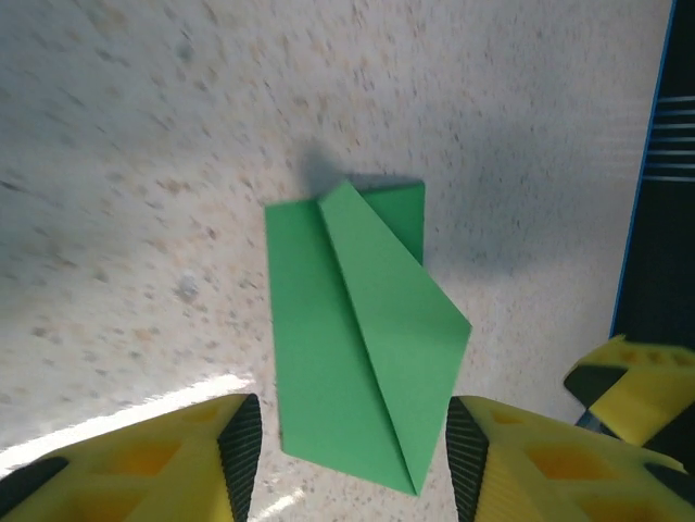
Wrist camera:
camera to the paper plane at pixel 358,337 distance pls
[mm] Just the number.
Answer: 203
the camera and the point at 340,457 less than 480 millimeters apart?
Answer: Yes.
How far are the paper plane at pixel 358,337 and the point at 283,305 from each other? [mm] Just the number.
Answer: 52
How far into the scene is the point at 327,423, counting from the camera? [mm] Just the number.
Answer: 198
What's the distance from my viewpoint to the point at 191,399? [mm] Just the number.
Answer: 145
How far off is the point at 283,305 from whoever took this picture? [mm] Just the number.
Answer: 166
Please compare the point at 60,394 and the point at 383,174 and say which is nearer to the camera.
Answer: point at 60,394
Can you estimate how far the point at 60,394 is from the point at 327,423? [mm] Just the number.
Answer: 116
